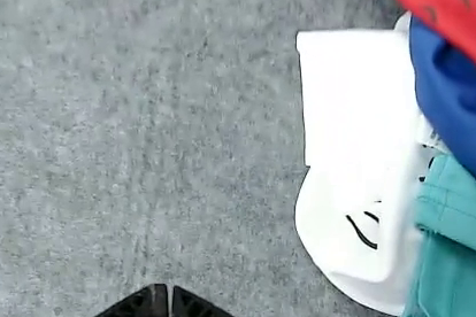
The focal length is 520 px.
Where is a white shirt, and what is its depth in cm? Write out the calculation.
Position in the image: (355, 161)
Edges: (368, 306), (372, 30)
Size in the image = sqrt((372 - 368)^2 + (306 - 30)^2) = 276 px
True size: about 13.5 cm
Depth = focal length * true size / size in the image = 520 * 13.5 / 276 = 25.4 cm
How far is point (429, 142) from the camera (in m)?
0.233
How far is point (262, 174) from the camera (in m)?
0.270
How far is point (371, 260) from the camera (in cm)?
25.3
